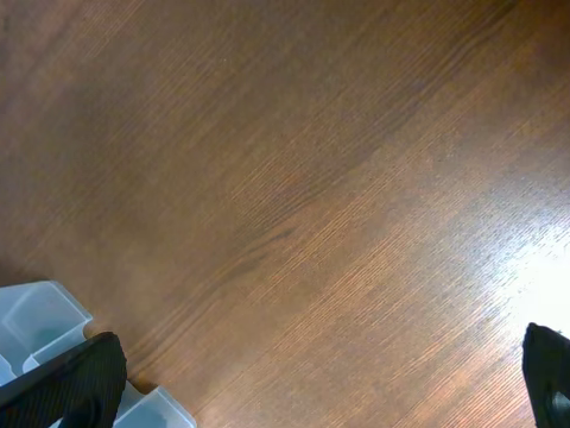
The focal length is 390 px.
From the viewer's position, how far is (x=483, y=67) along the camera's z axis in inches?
14.25

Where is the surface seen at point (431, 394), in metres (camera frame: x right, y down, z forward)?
(0.149, 0.183, 0.382)

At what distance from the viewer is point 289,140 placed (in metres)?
0.392

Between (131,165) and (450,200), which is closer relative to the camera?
(450,200)

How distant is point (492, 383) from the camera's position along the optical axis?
373 mm

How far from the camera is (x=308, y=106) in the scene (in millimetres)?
388

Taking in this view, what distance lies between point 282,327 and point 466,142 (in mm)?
263

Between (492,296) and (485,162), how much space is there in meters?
0.133

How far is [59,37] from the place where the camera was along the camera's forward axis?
1.389 feet

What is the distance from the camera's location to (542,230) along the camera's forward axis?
1.182ft

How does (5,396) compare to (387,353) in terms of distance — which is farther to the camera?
(387,353)

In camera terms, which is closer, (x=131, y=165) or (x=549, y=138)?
(x=549, y=138)

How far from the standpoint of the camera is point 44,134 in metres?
0.430

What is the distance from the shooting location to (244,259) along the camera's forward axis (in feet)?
1.326

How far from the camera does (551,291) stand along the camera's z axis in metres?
0.361

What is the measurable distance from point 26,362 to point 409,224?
0.357m

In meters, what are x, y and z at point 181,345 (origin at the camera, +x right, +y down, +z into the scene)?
(-0.110, 0.140, 0.418)

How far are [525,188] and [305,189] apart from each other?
215 mm

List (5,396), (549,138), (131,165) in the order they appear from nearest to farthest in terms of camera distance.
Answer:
(5,396), (549,138), (131,165)

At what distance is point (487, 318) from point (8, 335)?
43.4 centimetres

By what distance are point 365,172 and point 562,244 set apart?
0.204 m

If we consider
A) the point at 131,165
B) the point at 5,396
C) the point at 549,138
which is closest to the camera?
the point at 5,396

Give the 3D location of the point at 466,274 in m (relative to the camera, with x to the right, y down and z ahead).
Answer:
(0.180, 0.060, 0.372)
